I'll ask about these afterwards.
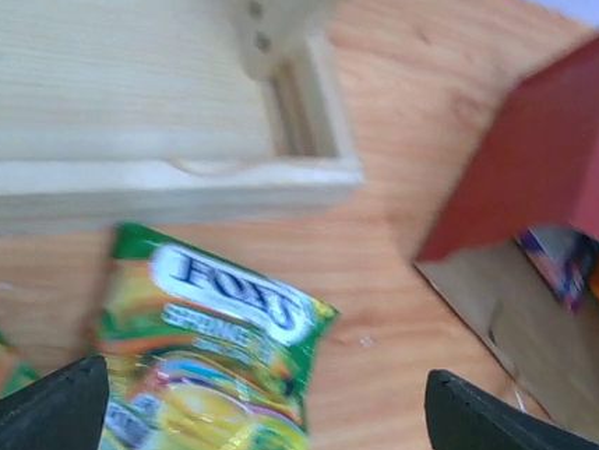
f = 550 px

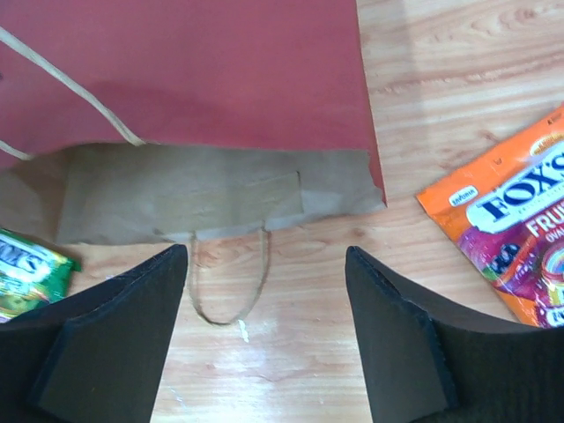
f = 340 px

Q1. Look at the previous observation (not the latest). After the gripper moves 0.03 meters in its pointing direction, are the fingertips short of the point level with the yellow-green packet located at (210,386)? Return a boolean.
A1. True

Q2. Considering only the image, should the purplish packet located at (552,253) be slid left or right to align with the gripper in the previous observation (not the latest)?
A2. Left.

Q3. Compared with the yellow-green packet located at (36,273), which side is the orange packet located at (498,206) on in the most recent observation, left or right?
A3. Right.

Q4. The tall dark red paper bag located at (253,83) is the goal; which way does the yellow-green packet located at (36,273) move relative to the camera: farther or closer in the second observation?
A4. Closer.

